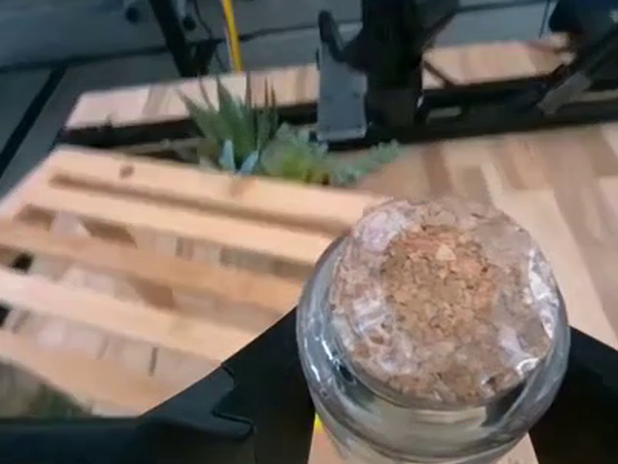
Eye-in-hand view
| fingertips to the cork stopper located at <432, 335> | 0.043 metres. |
